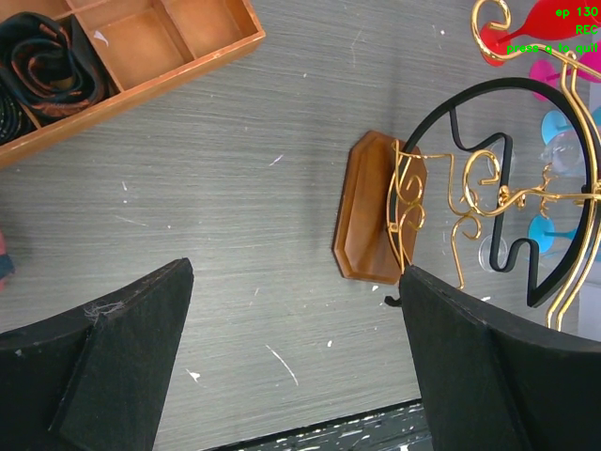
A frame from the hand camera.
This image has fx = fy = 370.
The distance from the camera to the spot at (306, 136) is twenty inches.
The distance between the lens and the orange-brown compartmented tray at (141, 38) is sixteen inches.
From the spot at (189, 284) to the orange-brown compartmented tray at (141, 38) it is fifteen inches.
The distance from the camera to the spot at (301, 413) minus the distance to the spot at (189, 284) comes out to fifteen inches.
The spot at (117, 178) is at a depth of sixteen inches.
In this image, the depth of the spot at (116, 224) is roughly sixteen inches.
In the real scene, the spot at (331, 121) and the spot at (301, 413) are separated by sixteen inches, point to point.
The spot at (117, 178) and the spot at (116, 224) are two inches apart.
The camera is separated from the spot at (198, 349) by eighteen inches.
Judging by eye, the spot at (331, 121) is twenty inches from the camera.
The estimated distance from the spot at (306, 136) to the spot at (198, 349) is twelve inches.
